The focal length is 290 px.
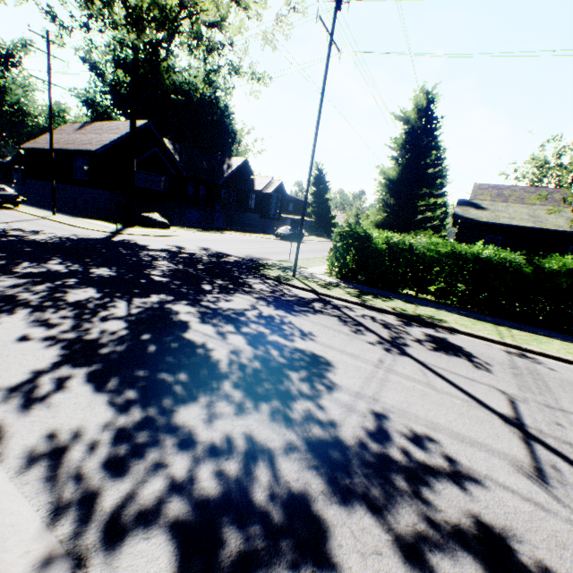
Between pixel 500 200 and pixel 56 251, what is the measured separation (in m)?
48.7

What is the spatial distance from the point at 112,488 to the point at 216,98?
5757 centimetres

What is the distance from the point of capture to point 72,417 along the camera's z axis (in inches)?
122

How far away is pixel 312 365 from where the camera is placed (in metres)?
5.02

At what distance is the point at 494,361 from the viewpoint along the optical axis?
6.56 m

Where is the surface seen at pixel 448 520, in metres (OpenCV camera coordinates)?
(1.45, 2.10, 2.57)

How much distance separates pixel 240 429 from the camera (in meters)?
3.29

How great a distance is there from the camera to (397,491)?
2.80 meters

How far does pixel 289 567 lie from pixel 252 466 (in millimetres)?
883

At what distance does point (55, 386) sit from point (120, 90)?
67.5 meters

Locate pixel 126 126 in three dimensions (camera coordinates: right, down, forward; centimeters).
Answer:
(-1678, -1678, 3008)

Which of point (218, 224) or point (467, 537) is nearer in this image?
point (467, 537)

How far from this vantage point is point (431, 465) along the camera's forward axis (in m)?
3.19

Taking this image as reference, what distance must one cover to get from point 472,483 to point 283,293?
23.8 feet

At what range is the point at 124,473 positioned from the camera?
101 inches

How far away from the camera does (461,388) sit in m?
5.05

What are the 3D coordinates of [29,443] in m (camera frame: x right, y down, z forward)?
(-2.43, 1.48, 2.71)

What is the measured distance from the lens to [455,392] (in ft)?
16.0

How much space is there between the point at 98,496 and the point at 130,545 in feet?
1.75

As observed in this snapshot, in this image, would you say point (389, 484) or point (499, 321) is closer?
point (389, 484)

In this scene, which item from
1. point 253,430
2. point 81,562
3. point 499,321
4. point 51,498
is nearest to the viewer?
point 81,562

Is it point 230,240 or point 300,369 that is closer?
point 300,369

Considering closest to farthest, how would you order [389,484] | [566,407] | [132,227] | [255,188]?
[389,484] → [566,407] → [132,227] → [255,188]
